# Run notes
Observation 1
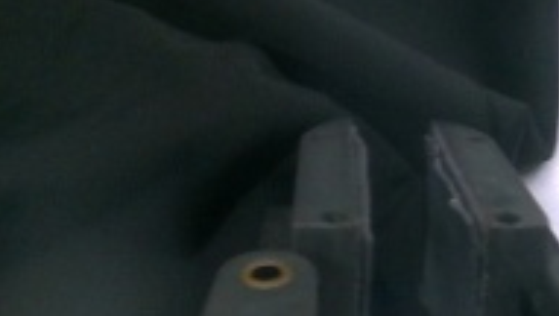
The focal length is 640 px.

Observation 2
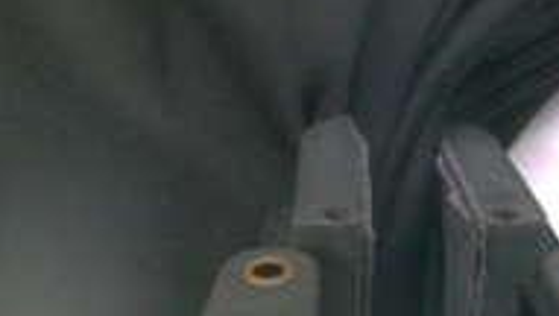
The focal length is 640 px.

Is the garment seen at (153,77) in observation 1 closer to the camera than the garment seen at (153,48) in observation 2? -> yep
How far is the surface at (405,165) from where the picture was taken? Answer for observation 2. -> 9.9 centimeters
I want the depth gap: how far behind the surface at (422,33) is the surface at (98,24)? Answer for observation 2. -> 6.0 centimeters
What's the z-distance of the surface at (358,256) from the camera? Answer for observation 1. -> 7.2 centimeters
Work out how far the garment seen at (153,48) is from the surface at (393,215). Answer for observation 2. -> 9.3 centimeters
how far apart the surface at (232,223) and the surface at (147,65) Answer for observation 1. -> 3.5 centimeters
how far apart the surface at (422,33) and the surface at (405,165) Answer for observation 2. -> 2.9 centimeters
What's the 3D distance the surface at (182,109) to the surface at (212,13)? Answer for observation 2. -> 2.8 centimeters
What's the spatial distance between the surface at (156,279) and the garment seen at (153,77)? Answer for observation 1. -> 3.8 centimeters
